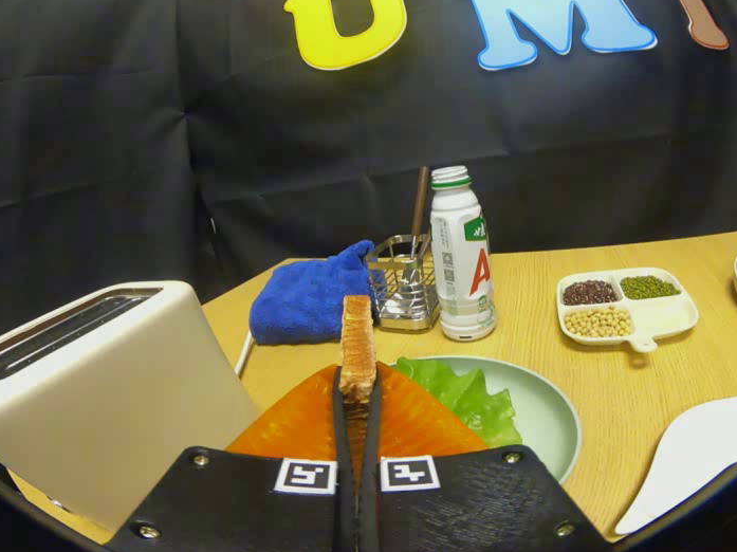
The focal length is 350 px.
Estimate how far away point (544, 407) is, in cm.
18.9
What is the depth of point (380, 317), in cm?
41.0
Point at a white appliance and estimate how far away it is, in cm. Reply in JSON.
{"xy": [103, 387], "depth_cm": 12.1}
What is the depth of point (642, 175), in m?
0.45
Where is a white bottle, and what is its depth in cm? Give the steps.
Position in the image: (460, 241)
Edge pixels: (432, 255), (488, 250)
Apparent size = sqrt((488 - 432)^2 + (255 - 250)^2) = 56 px
Physical size ≈ 5.6 cm
Distance = focal length * physical size / apparent size = 350 * 5.6 / 56 = 35.0 cm
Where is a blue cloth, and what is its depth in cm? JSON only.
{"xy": [300, 302], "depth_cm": 41.4}
